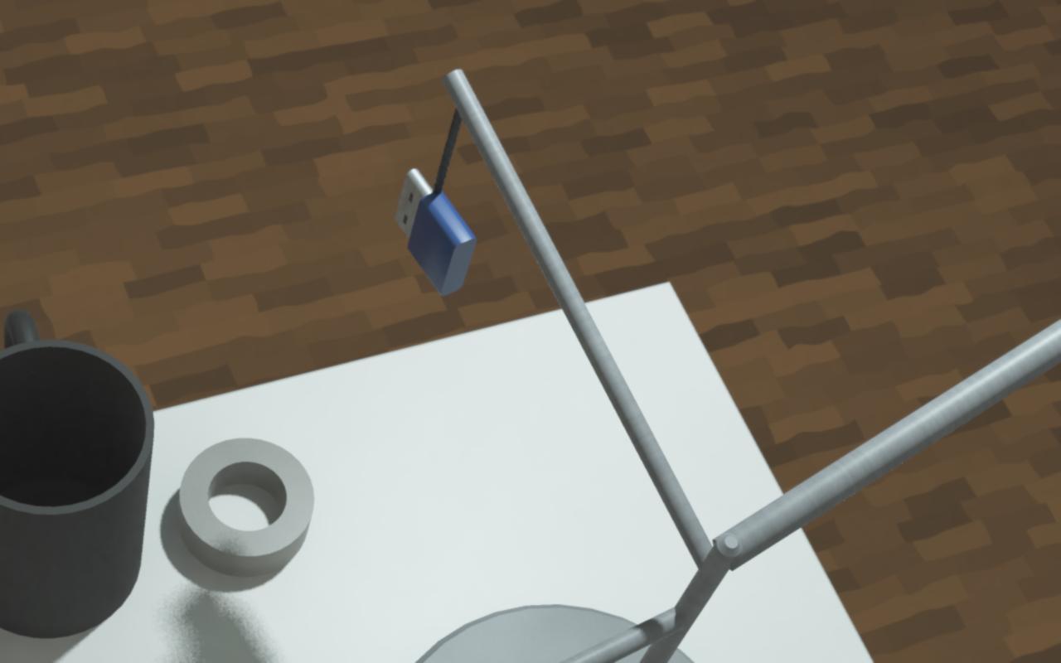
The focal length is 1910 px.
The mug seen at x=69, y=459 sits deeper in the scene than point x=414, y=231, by 10.3 cm.
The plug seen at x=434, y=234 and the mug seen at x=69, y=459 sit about 20.9 cm from each other.
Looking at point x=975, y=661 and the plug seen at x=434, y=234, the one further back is point x=975, y=661.
